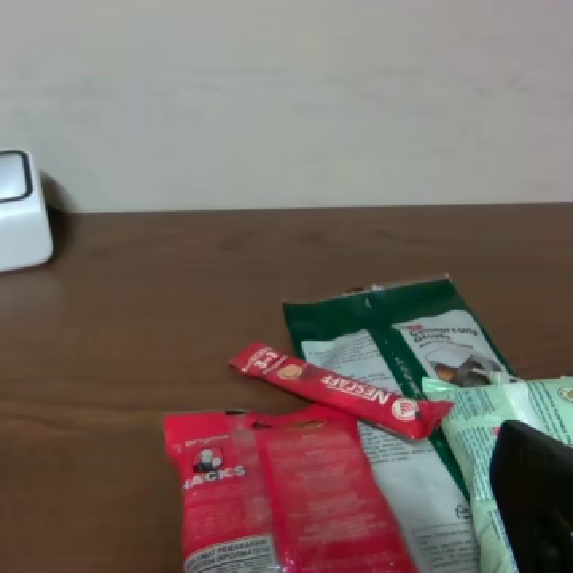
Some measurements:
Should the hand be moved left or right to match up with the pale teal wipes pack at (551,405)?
I'd say right.
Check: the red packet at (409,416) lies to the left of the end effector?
no
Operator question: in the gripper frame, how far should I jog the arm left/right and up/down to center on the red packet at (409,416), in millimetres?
The alignment correction needed for the red packet at (409,416) in the gripper's frame is 103 millimetres to the right and 114 millimetres down.
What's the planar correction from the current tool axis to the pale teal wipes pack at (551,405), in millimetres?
It's 171 millimetres to the right and 97 millimetres down.
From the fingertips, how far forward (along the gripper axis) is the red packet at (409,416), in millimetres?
That'd be 158 millimetres.
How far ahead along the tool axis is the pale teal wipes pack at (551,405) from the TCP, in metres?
0.147 metres.
